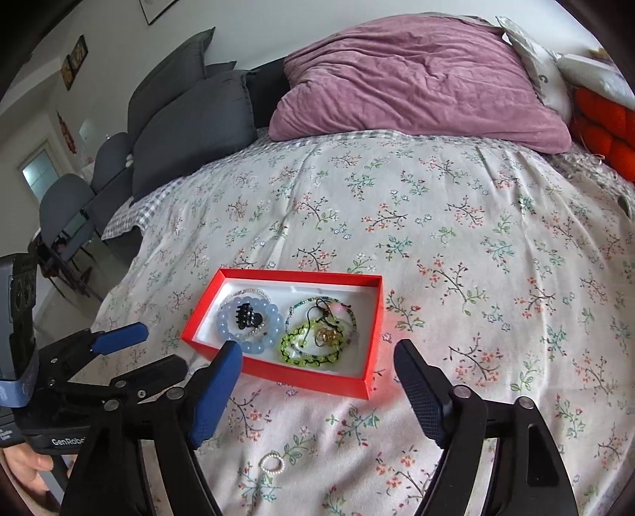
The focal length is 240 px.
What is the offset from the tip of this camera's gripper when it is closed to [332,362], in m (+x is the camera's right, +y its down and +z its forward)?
(0.010, 0.029, 0.055)

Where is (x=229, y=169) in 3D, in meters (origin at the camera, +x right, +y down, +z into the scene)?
(-0.219, -0.270, 0.529)

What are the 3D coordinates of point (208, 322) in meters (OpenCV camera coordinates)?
(-0.116, 0.045, 0.236)

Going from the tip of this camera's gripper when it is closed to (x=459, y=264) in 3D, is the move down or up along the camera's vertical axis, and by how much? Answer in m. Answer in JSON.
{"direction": "up", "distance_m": 0.052}

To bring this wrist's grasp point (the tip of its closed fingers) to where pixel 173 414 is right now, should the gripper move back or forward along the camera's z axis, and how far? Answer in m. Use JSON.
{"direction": "back", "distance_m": 0.072}

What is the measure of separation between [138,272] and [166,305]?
22.1 cm

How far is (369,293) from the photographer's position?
0.692 ft

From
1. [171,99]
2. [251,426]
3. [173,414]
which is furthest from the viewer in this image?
[171,99]

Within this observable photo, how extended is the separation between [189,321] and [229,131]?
27.88 inches

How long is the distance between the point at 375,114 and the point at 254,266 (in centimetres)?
44.8

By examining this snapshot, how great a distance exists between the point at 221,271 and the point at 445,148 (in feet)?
1.342

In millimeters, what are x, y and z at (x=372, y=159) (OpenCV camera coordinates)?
(89, -199, 365)

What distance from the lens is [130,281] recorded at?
17.69 inches

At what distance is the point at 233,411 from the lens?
202 millimetres

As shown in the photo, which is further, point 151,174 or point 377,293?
point 151,174

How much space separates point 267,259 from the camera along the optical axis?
12.68 inches

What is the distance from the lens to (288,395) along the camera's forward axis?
20.3 cm

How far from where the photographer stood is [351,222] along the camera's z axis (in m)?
0.324

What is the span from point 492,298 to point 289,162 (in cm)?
40.9

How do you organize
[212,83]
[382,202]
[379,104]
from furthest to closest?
[212,83] → [379,104] → [382,202]

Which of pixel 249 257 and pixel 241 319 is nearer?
pixel 241 319

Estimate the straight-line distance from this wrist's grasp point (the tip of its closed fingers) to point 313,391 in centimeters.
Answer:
9.6

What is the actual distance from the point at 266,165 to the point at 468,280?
16.76 inches

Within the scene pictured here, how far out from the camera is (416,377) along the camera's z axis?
0.279 feet

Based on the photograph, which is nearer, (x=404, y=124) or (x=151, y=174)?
(x=404, y=124)

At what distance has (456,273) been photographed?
23.4 cm

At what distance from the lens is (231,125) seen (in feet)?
2.154
